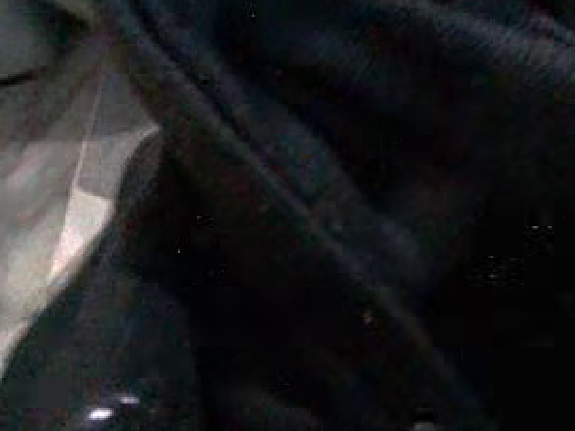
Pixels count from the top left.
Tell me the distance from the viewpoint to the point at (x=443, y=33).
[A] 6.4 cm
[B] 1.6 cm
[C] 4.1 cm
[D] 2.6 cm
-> A
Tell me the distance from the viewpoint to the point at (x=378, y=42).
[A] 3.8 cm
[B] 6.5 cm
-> B
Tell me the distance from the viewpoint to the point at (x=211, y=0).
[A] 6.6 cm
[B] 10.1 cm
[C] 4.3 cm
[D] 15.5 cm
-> A
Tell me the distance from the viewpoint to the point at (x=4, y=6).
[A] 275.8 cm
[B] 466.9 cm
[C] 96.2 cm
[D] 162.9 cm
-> C
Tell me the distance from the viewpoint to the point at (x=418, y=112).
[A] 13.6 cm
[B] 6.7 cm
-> B
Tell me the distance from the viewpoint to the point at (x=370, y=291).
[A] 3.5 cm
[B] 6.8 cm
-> B
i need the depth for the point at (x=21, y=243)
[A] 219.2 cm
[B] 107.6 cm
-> B
